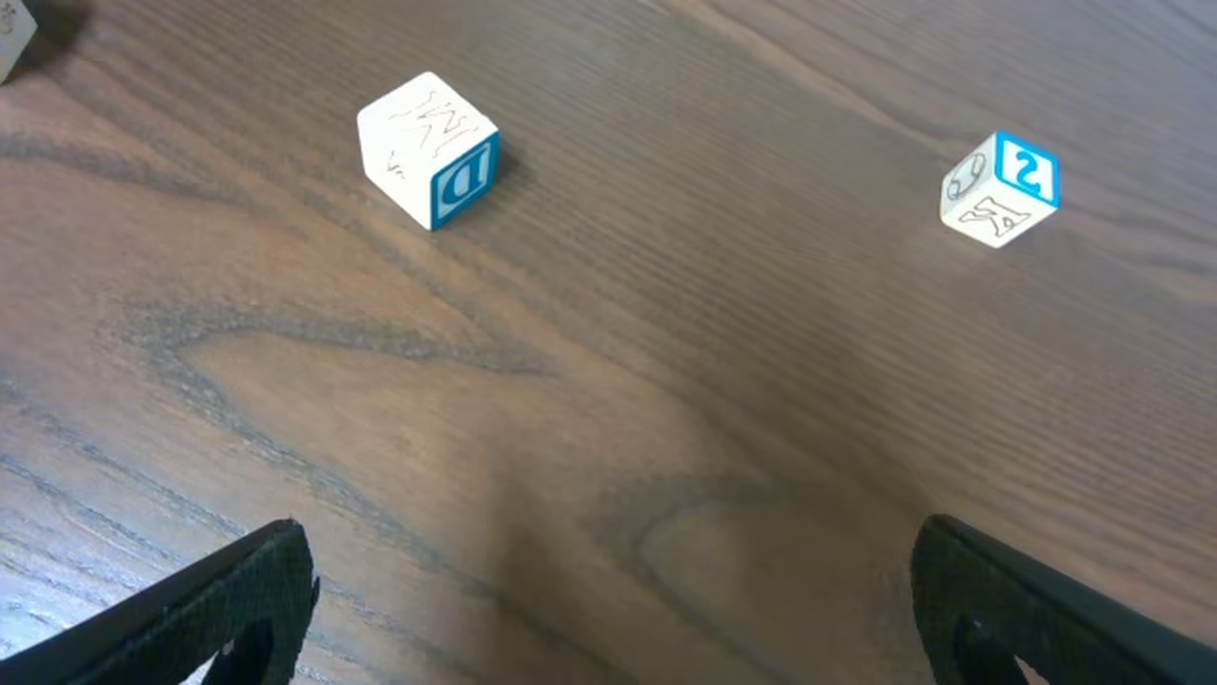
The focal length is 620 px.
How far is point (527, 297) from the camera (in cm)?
20.1
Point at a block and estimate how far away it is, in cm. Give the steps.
Location: (428, 139)
Opposite edges: (379, 99), (477, 197)
Apparent span = √((477 - 379)² + (197 - 99)²) = 139 px
Physical span ≈ 4.1 cm
Depth = focal length × physical span / apparent span = 620 × 4.1 / 139 = 18.3 cm
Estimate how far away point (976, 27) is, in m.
0.33
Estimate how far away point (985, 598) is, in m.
0.07
